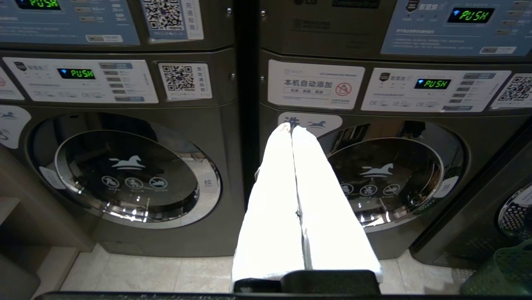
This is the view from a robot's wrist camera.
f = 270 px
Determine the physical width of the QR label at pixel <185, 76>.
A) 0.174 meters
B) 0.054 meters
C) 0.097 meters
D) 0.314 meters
C)
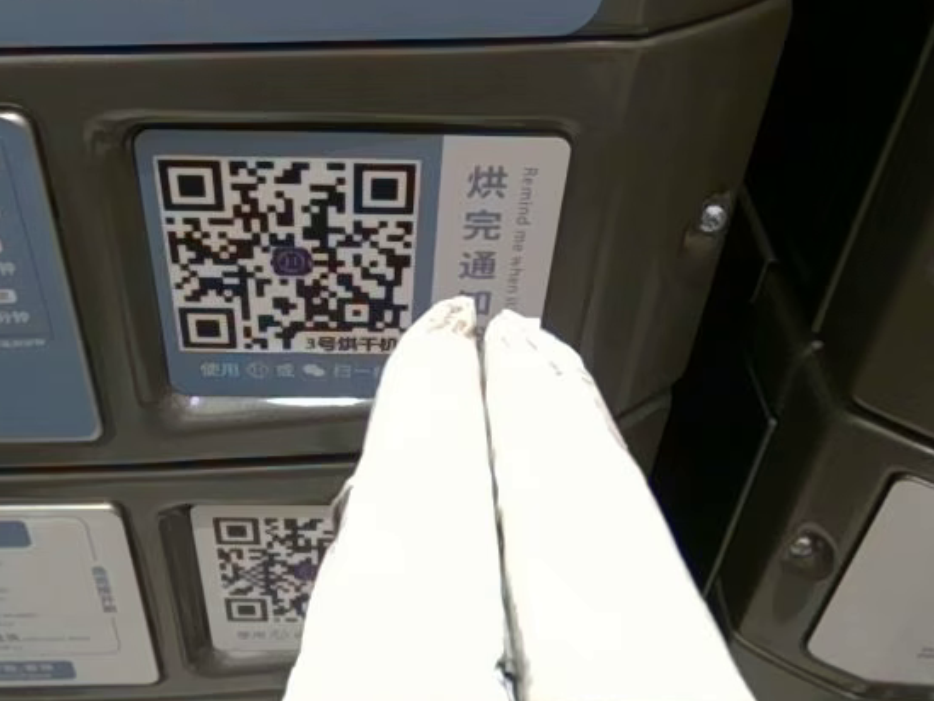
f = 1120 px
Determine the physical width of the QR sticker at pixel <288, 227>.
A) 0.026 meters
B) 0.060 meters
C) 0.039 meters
B)
